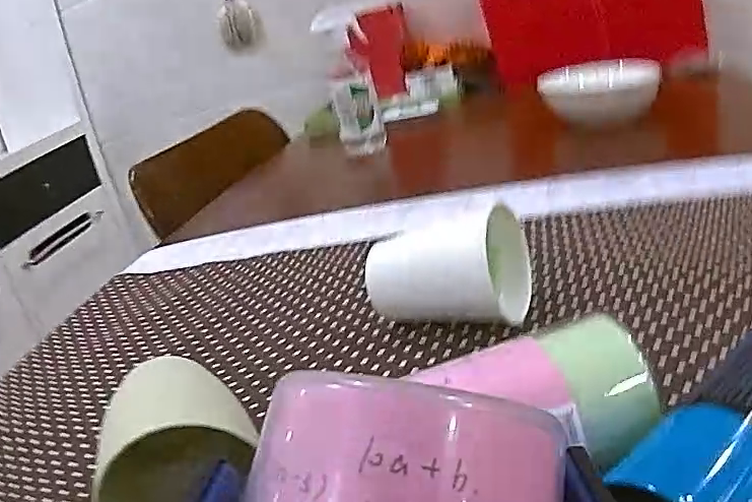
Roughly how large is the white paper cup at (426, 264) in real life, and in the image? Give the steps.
Real span ≈ 10.8 cm
Edges: (366, 264), (530, 264)
Span in pixels = 530 - 366 = 164 px
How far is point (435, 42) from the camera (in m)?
1.28
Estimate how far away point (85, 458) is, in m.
0.36
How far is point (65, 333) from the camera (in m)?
0.55
